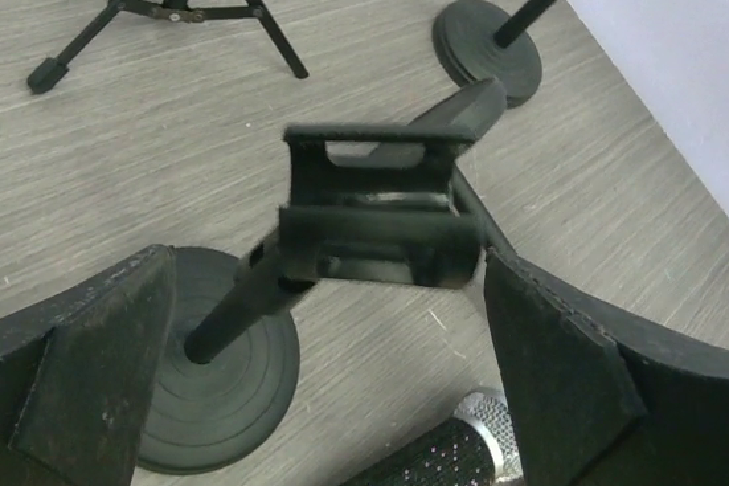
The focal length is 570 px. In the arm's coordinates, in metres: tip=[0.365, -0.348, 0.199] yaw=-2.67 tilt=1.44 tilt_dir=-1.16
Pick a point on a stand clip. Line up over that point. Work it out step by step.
Stand clip: pixel (373, 211)
Where the gripper would land: (328, 262)
Gap right in the picture: about 0.003 m
Gap up in the picture: about 0.005 m
Picture right, in the arm's axes = (cos(yaw), sin(yaw)) = (cos(-2.67), sin(-2.67)) = (-0.891, -0.454)
Picture up, in the arm's axes = (-sin(yaw), cos(yaw)) = (0.454, -0.891)
Move = gap right * picture right + gap up * picture up = 0.003 * (-0.891, -0.454) + 0.005 * (0.454, -0.891) = (0.000, -0.006) m
New position = tip + move = (0.365, -0.348) + (0.000, -0.006) = (0.365, -0.354) m
Length of the move = sqrt(0.000^2 + (-0.006)^2) = 0.006 m
Lined up to begin with (within 0.02 m)? 0.006 < 0.02, so yes
